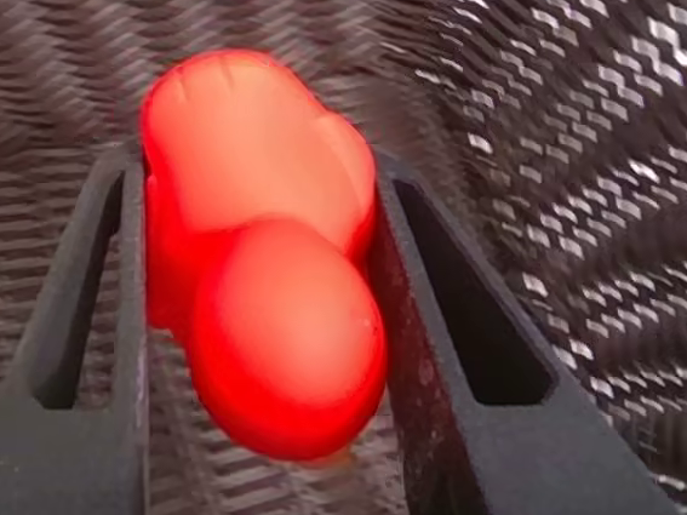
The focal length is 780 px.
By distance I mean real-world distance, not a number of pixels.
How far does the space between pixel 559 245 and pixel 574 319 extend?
0.019m

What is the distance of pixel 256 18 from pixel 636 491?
159 millimetres

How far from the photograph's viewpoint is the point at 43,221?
0.215m

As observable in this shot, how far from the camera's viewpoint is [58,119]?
0.694ft

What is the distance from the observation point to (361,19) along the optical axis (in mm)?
221

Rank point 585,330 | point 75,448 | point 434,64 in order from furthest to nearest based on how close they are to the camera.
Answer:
point 434,64
point 585,330
point 75,448

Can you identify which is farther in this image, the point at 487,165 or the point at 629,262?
the point at 487,165

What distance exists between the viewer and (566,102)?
0.661 feet

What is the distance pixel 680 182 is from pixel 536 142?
4.2 centimetres

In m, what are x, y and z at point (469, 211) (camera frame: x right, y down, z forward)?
(0.034, -0.013, 0.231)

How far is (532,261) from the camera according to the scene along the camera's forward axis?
0.730ft

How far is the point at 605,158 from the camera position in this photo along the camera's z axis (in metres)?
0.196

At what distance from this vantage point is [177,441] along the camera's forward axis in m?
0.206

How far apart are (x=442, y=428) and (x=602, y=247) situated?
0.126 metres

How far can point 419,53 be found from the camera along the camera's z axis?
0.766 ft

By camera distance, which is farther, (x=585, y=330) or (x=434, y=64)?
(x=434, y=64)

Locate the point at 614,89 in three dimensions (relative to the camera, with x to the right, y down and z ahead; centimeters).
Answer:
(6.0, -3.9, 18.9)

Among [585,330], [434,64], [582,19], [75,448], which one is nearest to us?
[75,448]

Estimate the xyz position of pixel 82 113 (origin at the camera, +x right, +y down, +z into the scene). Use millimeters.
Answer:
(-74, -41, 213)

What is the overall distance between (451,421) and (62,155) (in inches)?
6.68

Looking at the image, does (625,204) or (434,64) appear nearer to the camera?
(625,204)

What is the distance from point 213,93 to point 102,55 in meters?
0.096

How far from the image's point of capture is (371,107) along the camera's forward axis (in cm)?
23.6
